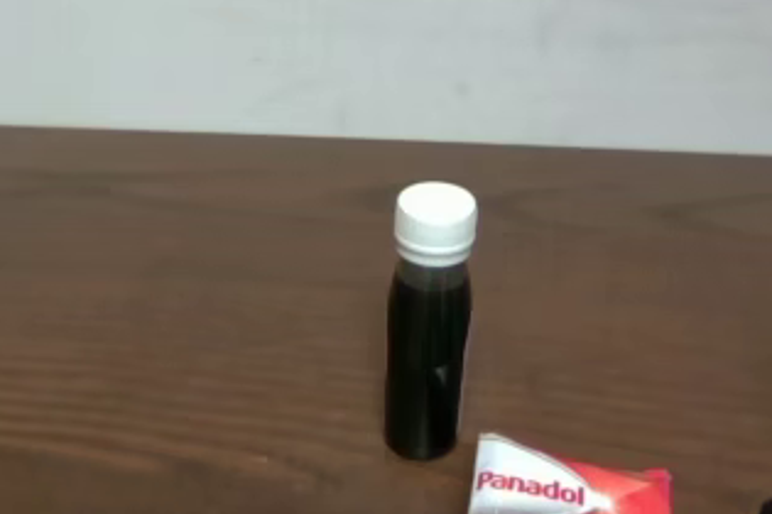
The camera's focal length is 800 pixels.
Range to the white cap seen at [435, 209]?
28.7 cm
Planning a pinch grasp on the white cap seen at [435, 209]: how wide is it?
2.8 cm
